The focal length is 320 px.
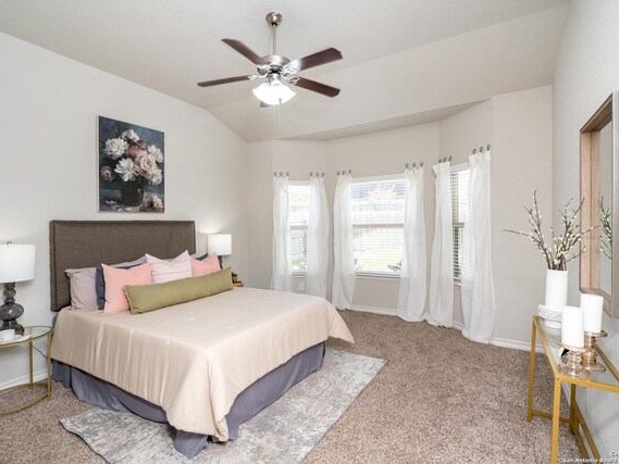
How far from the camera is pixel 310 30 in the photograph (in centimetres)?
281

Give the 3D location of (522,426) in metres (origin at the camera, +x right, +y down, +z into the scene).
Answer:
(1.39, 1.27, 2.09)

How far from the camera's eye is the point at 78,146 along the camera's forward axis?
3.13m

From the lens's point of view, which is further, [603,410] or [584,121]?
[584,121]

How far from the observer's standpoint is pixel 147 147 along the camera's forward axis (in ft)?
12.1

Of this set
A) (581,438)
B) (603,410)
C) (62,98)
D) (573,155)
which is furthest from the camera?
(62,98)

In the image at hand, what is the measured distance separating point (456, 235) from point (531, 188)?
3.34 ft

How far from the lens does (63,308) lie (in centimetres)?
288

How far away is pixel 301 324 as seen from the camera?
270 centimetres

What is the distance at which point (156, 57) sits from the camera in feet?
10.3

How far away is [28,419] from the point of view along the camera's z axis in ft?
7.27

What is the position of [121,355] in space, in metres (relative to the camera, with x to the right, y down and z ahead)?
(-1.30, 0.85, 2.19)

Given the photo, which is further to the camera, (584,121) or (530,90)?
(530,90)

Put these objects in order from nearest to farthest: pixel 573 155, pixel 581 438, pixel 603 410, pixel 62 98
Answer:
pixel 603 410 → pixel 581 438 → pixel 573 155 → pixel 62 98

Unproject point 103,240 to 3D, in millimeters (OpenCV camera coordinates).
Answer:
(-2074, 88, 3205)

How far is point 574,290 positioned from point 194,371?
100.0 inches

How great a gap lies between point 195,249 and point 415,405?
3161mm

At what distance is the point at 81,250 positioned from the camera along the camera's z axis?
9.97 feet

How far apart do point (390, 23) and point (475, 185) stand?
198 cm

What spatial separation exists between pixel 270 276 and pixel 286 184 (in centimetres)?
150

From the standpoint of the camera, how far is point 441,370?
294 cm

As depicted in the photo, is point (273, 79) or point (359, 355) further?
point (359, 355)

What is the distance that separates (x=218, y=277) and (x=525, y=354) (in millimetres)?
3250
